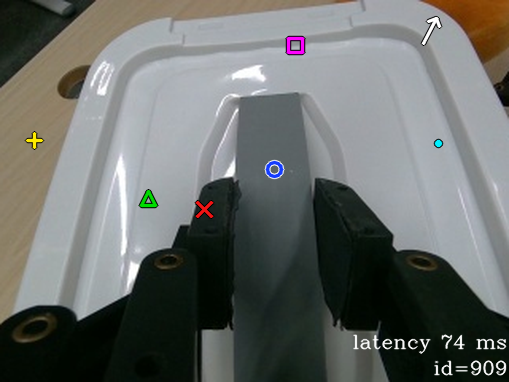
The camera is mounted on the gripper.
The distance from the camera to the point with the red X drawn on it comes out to 8.4 centimeters.
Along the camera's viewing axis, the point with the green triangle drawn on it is 12.5 centimeters out.
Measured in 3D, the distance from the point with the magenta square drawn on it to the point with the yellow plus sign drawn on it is 29.0 centimeters.
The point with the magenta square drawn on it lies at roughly 16.0 centimeters from the camera.
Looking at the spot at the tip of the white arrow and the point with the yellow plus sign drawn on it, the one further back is the point with the yellow plus sign drawn on it.
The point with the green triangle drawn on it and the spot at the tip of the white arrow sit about 14.2 centimeters from each other.
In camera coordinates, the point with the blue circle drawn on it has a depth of 10.5 centimeters.
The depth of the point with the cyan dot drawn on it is 12.2 centimeters.
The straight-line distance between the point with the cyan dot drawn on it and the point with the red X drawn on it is 8.8 centimeters.
